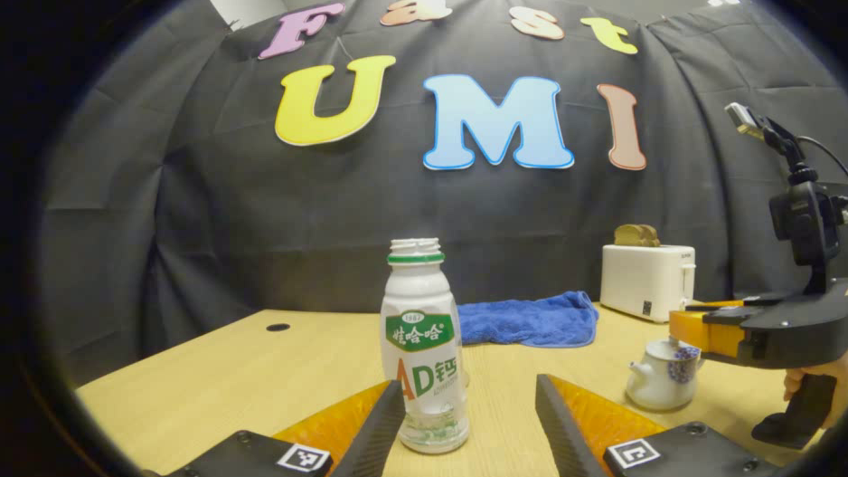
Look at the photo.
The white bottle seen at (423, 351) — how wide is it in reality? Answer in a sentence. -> The real width of the white bottle seen at (423, 351) is roughly 5.7 centimeters.
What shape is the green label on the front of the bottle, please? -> The green label has a rounded, oval-like centre with bands extending to the sides.
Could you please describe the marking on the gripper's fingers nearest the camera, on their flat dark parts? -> Each one has a square black-and-white tag with a blocky pattern.
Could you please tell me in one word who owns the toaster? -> Unknown
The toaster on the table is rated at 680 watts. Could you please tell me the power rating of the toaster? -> The toaster is rated at 680 watts.
